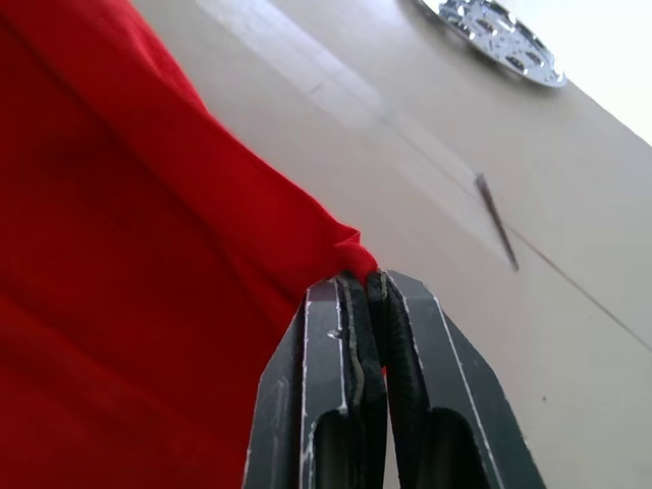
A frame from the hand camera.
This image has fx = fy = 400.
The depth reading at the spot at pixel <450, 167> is 24 centimetres.
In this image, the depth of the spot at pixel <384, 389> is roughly 6 centimetres.
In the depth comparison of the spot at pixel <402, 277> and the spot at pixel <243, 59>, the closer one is the spot at pixel <402, 277>.
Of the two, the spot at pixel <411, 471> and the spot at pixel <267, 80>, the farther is the spot at pixel <267, 80>.
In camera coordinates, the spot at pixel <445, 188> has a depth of 23 centimetres.
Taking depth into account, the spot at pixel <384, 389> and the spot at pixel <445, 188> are 18 centimetres apart.
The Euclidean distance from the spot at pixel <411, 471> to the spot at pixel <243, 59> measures 21 centimetres.
